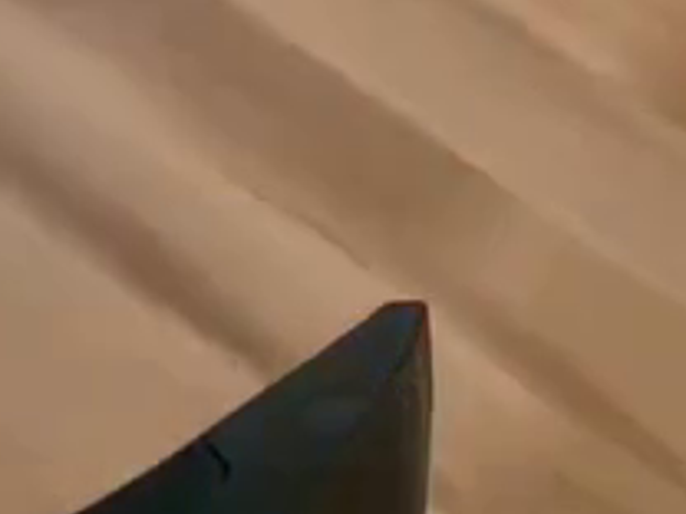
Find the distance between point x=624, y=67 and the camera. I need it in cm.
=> 31.0 centimeters
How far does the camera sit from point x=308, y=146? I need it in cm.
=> 33.5 centimeters
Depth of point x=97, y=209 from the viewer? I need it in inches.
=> 13.9 inches
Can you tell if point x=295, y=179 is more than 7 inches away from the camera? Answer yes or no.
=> Yes
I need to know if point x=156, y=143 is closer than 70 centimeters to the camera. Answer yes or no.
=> Yes
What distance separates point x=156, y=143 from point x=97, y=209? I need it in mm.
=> 27 millimeters
